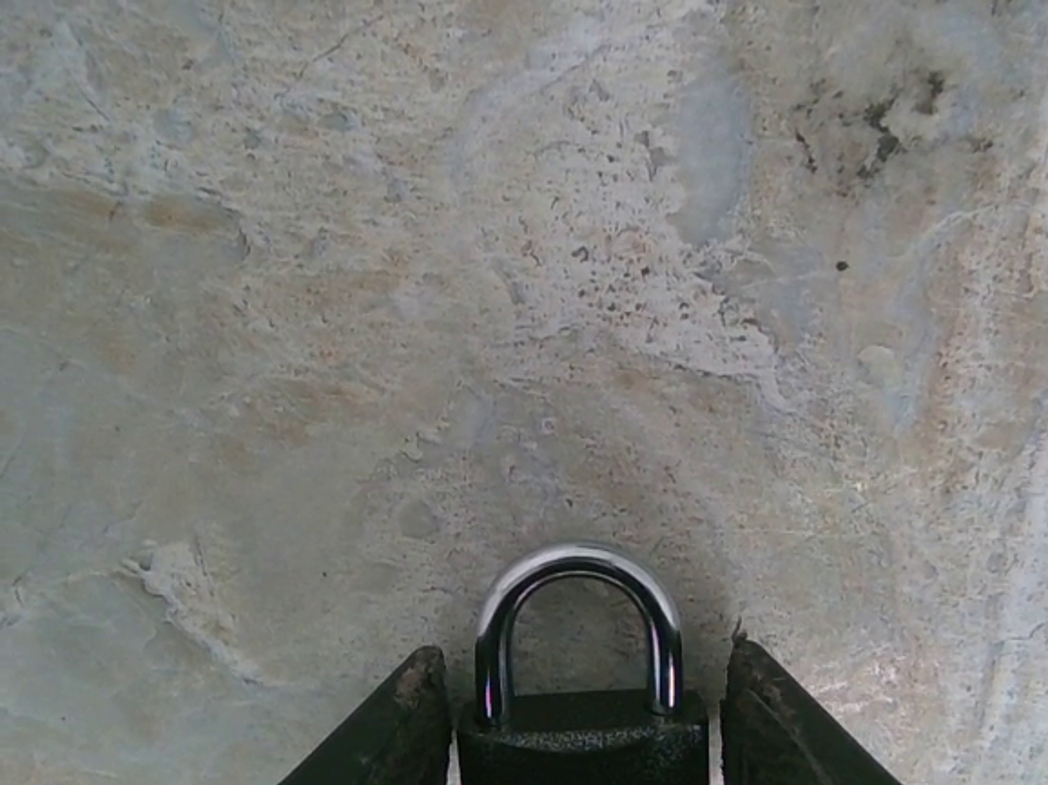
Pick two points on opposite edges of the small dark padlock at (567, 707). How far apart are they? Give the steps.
Real size: about 3.1 cm
Endpoints: (466, 709), (703, 705)
Apparent size = sqrt((703 - 466)^2 + (709 - 705)^2) = 237 px
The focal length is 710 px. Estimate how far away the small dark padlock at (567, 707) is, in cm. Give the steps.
Distance from the camera = focal length * real size / apparent size = 710 * 3.1 / 237 = 9.3 cm
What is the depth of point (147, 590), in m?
0.094
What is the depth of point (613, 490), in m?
0.094
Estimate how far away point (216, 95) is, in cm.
8.6
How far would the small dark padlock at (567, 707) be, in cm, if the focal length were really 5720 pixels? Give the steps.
Distance from the camera = focal length * real size / apparent size = 5720 * 3.1 / 237 = 74.8 cm
